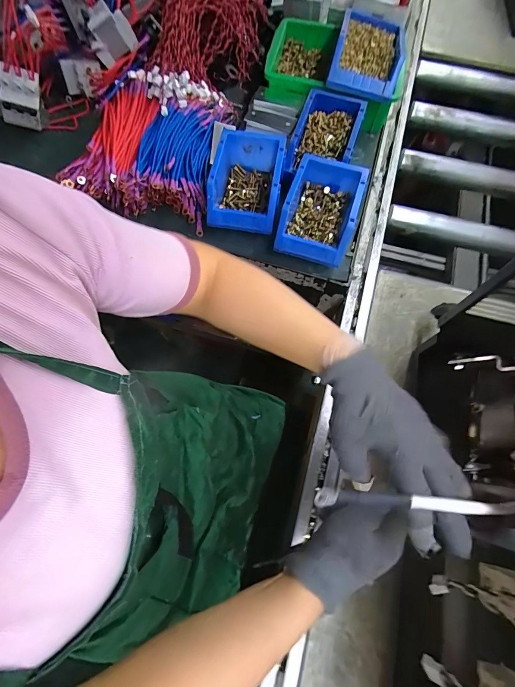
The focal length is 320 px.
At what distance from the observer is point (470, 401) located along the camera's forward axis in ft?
1.516

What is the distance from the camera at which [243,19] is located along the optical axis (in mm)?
607

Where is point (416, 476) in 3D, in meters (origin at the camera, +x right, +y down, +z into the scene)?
(0.123, 0.103, 0.248)

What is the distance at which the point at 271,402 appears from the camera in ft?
2.012

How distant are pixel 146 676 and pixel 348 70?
80.3 centimetres

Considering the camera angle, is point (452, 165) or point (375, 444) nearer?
point (375, 444)

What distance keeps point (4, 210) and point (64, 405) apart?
12.1cm

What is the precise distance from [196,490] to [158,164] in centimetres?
53.8

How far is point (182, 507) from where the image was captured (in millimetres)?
452

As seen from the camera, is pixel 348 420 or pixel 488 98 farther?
pixel 488 98

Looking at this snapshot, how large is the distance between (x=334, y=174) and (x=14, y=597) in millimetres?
583

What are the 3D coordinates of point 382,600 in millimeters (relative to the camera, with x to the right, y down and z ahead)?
(156, 319, 399)

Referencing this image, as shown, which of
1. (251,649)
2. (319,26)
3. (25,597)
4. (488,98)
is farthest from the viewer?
(488,98)

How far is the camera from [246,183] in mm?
558

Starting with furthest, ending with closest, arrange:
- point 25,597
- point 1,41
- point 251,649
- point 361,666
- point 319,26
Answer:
point 319,26 > point 1,41 > point 361,666 > point 251,649 > point 25,597

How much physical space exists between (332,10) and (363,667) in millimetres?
1025

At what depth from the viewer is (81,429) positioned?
0.727ft

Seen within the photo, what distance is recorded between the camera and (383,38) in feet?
1.906

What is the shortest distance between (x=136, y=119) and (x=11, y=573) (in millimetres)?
673

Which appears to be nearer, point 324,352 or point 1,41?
point 324,352

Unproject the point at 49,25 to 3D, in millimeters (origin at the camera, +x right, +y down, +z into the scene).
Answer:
(-347, -530, 536)

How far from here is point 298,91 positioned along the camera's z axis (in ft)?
1.872

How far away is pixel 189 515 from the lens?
0.451 m
